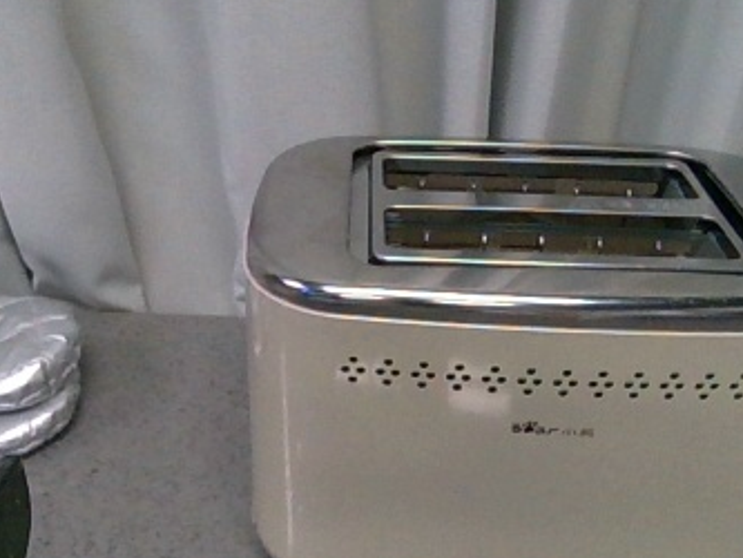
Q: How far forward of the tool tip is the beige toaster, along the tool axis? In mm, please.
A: about 196 mm
